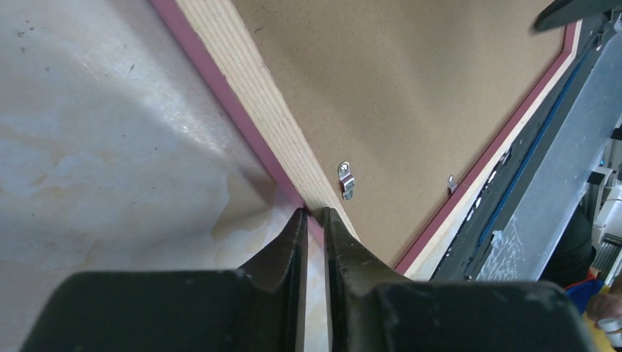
the spot at pixel column 359, row 64 depth (from camera): 15.3 centimetres
farther object (the spot at pixel column 133, row 116 | the clips @ column 346, row 180): the clips @ column 346, row 180
distance between the clips @ column 346, row 180 and the spot at pixel column 26, row 181: 13.0 centimetres
the spot at pixel column 353, row 206 z distance from camera: 18.5 centimetres
estimated 3D distance, the spot at pixel column 221, row 40 to the spot at pixel column 120, row 93: 3.6 centimetres
straight-line distance the spot at pixel column 353, row 206 to the spot at pixel column 337, row 251: 9.1 centimetres
the spot at pixel column 337, row 251 depth: 9.6 centimetres
